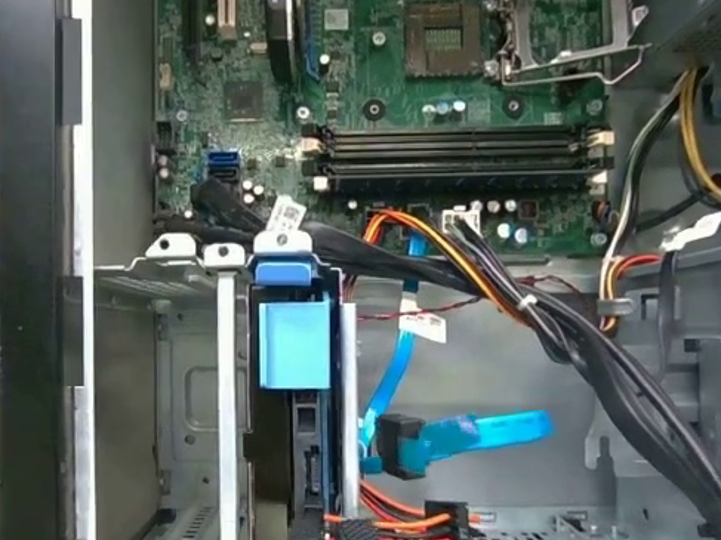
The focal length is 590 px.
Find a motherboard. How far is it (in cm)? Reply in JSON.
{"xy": [339, 86], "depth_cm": 31.8}
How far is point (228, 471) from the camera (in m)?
0.180
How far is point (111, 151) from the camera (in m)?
0.253
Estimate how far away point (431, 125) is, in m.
0.315
